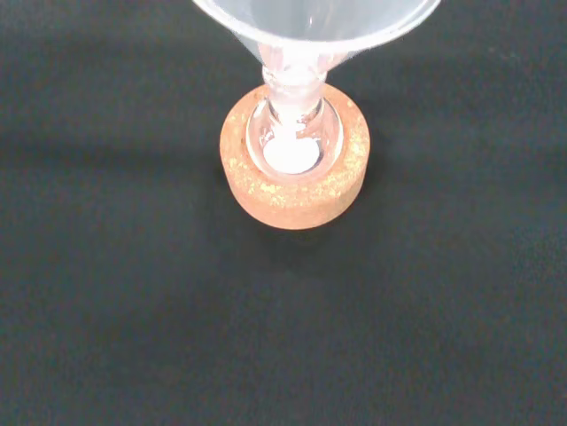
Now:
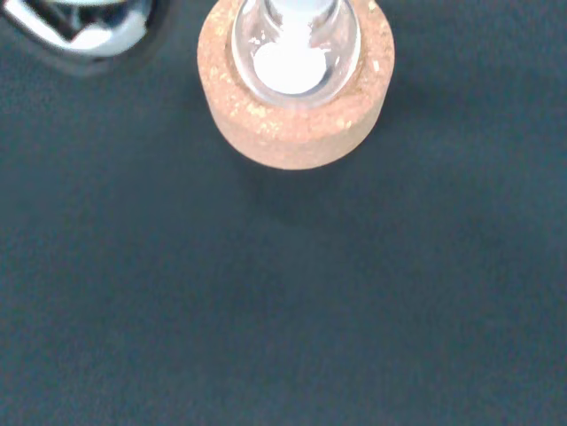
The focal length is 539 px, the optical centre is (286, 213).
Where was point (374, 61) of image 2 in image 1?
[354, 145]
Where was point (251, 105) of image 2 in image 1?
[263, 184]
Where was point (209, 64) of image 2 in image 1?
[229, 155]
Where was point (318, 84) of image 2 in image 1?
[313, 165]
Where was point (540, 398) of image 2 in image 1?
[507, 400]
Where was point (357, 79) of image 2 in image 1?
[343, 159]
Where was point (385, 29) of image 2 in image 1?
[361, 121]
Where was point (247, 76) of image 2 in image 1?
[259, 163]
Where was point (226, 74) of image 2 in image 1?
[243, 163]
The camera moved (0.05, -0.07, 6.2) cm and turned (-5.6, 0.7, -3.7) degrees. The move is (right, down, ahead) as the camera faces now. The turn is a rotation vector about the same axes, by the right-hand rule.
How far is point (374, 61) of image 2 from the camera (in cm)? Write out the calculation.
In image 1: (354, 145)
Lens distortion: small
Without the rotation = (354, 145) rotated by (5.6, -0.7, 3.7) degrees = (354, 95)
Disparity in y = 95 − 61 = 34 px
Pixels from centre = 95 − 213 = -118 px
Depth = (focal length × move down − pixels from centre × move ahead) / disparity = (539 × (-0.07) − (-118) × 6.2) / 34 = (-37.73 − (-731.6)) / 34 = 693.87 / 34 = 20.4 cm
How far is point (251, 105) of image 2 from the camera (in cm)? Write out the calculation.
In image 1: (263, 184)
Lens distortion: small
Without the rotation = (263, 184) rotated by (5.6, -0.7, 3.7) degrees = (260, 129)
Disparity in y = 129 − 105 = 24 px
Pixels from centre = 129 − 213 = -84 px
Depth = (focal length × move down − pixels from centre × move ahead) / disparity = (539 × (-0.07) − (-84) × 6.2) / 24 = (-37.73 − (-520.8)) / 24 = 483.07 / 24 = 20.1 cm
